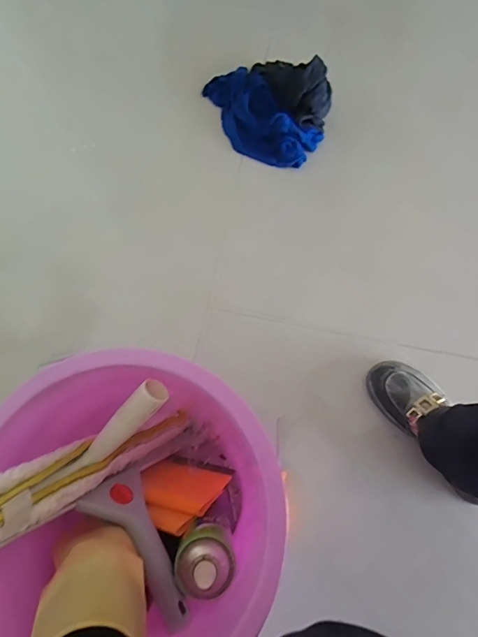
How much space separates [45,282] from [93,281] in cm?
10.5

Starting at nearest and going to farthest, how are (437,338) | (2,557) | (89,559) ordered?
(89,559) < (2,557) < (437,338)

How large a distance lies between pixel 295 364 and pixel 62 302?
547mm

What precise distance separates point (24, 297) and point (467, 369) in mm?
878

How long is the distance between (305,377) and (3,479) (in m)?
0.509

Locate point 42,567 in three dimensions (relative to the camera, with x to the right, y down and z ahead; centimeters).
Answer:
(-21.7, 27.5, 45.2)

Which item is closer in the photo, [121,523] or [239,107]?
[121,523]

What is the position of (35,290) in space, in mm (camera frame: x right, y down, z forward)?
(-444, -62, 895)

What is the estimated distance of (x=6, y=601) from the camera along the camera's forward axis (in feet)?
1.269

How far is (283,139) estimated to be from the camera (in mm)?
797

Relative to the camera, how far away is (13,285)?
85.8 cm

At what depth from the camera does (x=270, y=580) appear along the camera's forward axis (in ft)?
1.163

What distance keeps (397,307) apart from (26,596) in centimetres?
63.2

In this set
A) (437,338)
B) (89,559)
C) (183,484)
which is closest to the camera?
(89,559)

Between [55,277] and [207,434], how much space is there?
55.3 cm

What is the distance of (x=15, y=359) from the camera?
0.852 metres

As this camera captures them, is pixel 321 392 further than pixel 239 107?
No

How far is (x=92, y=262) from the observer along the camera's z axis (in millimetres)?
975

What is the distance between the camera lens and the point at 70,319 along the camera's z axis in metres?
0.931

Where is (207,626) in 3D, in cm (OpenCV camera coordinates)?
(-2.9, 29.2, 38.8)

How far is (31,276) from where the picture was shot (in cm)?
89.1

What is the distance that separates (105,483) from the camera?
1.540 ft

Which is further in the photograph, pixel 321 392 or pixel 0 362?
pixel 0 362
